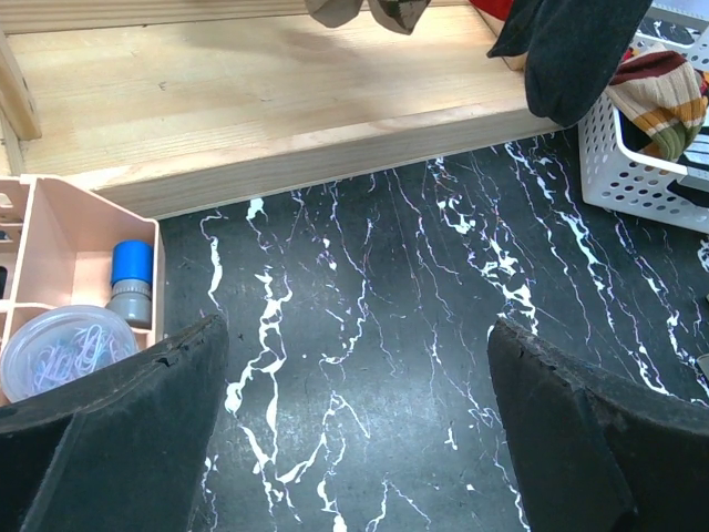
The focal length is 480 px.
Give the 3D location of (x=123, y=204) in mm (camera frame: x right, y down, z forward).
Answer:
(-167, -44, 348)

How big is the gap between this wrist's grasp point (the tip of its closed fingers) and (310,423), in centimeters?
20.8

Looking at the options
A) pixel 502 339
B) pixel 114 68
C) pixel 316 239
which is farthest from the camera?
pixel 114 68

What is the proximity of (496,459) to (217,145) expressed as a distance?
34.4cm

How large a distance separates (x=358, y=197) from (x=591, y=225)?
249 millimetres

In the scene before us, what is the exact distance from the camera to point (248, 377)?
340mm

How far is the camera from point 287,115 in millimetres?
460

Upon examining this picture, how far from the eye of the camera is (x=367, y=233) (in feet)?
1.386

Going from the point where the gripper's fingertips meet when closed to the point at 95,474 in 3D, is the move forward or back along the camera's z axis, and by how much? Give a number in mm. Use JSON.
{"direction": "back", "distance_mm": 73}

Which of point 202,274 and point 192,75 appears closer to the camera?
point 202,274

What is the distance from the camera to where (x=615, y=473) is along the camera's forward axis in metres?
0.073

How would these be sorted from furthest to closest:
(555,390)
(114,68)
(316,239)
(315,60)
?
(315,60)
(114,68)
(316,239)
(555,390)

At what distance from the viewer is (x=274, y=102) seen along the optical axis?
1.522 ft

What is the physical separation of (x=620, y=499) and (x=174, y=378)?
0.089 metres

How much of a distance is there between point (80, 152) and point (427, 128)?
29.3 cm

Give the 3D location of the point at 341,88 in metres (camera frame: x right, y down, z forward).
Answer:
(-0.013, -0.183, 0.495)

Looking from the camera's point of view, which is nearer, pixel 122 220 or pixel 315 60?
pixel 122 220

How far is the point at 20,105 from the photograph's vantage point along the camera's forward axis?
353 millimetres

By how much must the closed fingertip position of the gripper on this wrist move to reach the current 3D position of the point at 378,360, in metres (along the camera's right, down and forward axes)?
(0.018, 0.054, 0.219)

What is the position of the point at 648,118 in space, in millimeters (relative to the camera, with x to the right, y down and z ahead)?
(278, -140, 443)

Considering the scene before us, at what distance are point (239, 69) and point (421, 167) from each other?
0.204 meters

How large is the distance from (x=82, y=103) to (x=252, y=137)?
0.144m

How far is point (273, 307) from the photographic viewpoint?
369 millimetres

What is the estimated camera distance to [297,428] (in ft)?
1.084

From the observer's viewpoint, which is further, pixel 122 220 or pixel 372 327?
pixel 372 327

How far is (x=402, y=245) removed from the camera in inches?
16.72

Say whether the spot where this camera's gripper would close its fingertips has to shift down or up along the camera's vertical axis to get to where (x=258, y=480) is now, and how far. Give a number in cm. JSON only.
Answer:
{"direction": "down", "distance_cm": 12.0}
